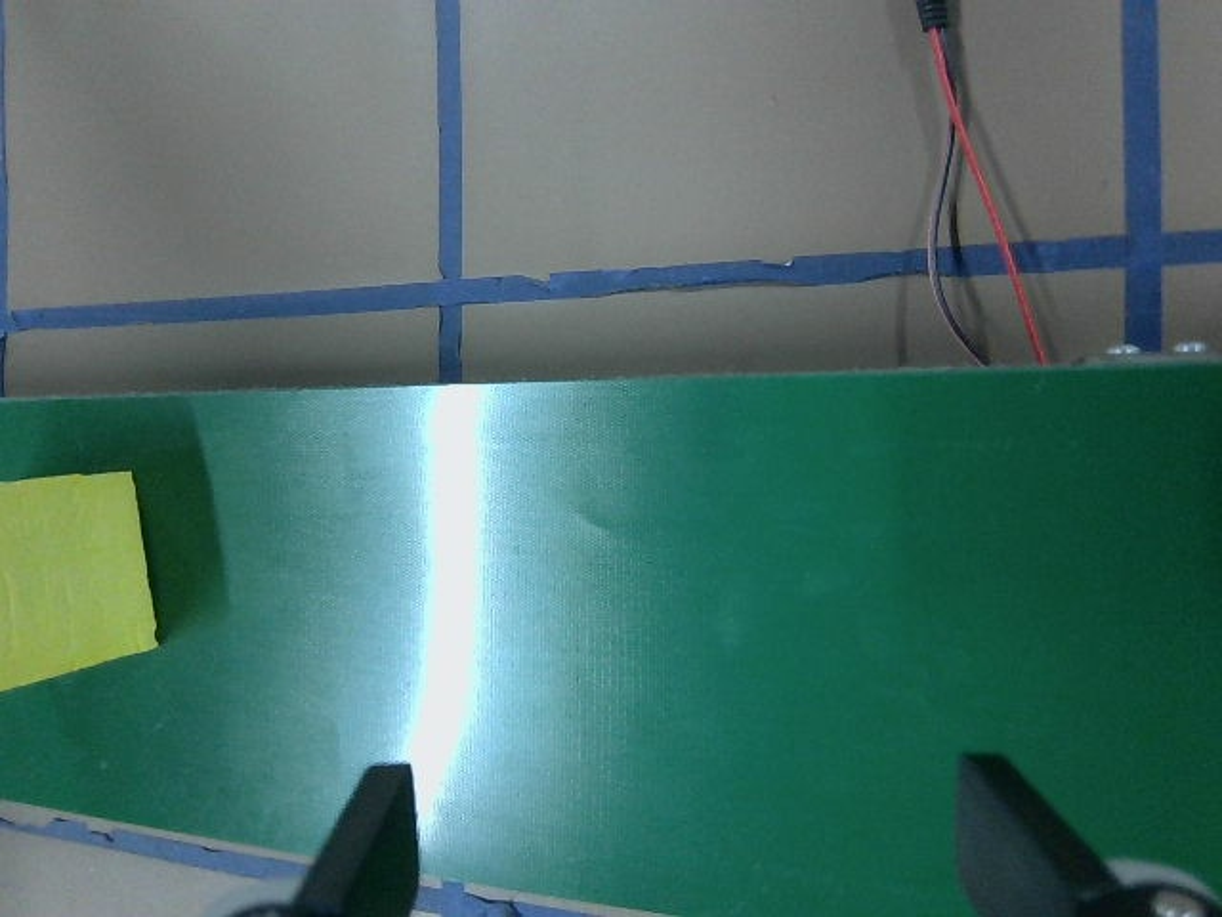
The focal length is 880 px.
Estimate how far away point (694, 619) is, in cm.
24.7
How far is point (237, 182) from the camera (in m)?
0.38
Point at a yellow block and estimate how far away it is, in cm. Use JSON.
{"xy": [67, 575], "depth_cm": 28.6}
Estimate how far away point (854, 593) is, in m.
0.23
